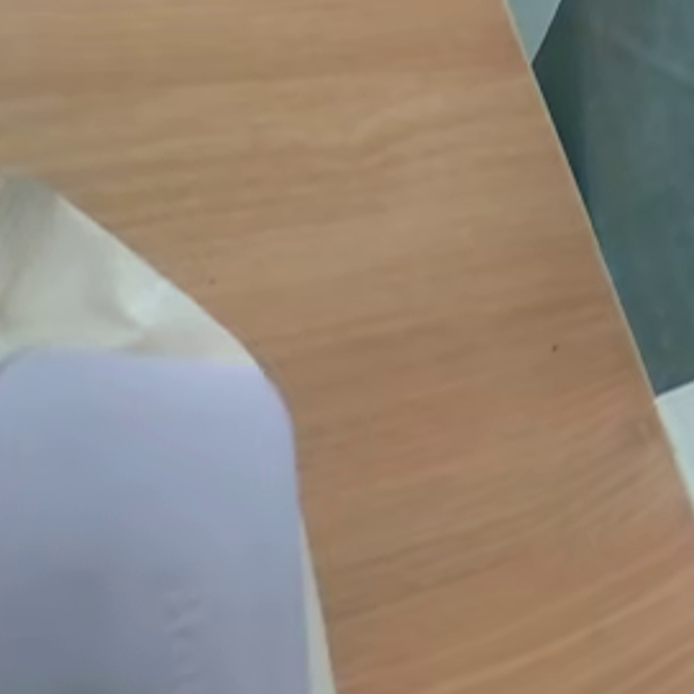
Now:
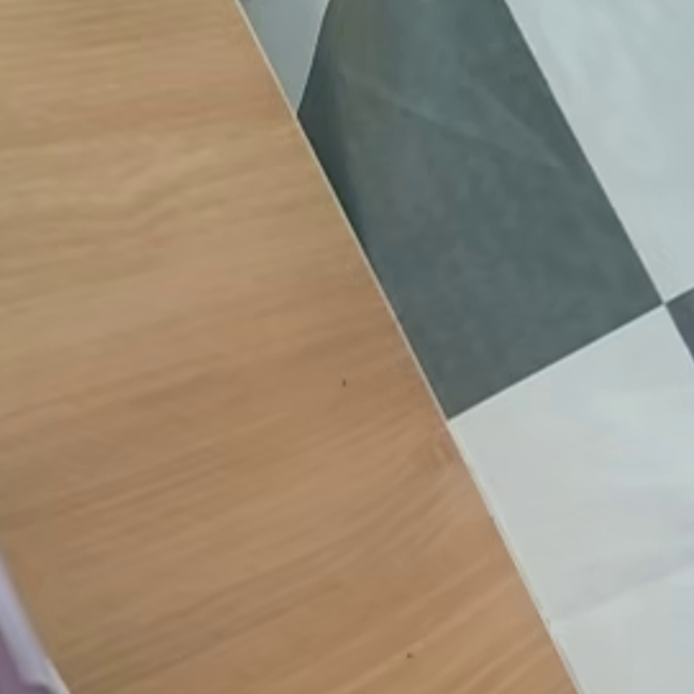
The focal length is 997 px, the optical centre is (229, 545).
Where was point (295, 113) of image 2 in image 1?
[531, 64]
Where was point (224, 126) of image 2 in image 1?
[458, 72]
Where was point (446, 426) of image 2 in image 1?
[654, 402]
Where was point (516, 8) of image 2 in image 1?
out of view
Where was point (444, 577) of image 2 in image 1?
[636, 556]
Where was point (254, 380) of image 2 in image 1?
[466, 335]
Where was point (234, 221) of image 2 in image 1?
[460, 171]
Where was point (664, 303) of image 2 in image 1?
out of view
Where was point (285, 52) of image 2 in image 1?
out of view
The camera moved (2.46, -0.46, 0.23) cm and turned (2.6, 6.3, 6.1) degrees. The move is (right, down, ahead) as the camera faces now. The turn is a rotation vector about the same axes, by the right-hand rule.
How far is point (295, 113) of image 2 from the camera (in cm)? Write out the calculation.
In image 1: (531, 64)
Lens distortion: small
Corrected for the turn = (531, 64) rotated by (-2.6, -6.3, -6.1) degrees = (362, 107)
Disparity in x = 362 - 295 = 67 px
Pixels from centre = 362 - 229 = 133 px
Depth = (focal length × move right - pixels from centre × move ahead) / disparity = (997 × 2.46 - 133 × 0.23) / 67 = (2452.62 - 30.59) / 67 = 2422.03 / 67 = 36.1 cm
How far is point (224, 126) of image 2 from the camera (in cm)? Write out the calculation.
In image 1: (458, 72)
Lens distortion: small
Corrected for the turn = (458, 72) rotated by (-2.6, -6.3, -6.1) degrees = (295, 118)
Disparity in x = 295 - 224 = 71 px
Pixels from centre = 295 - 229 = 66 px
Depth = (focal length × move right - pixels from centre × move ahead) / disparity = (997 × 2.46 - 66 × 0.23) / 71 = (2452.62 - 15.18) / 71 = 2437.44 / 71 = 34.3 cm
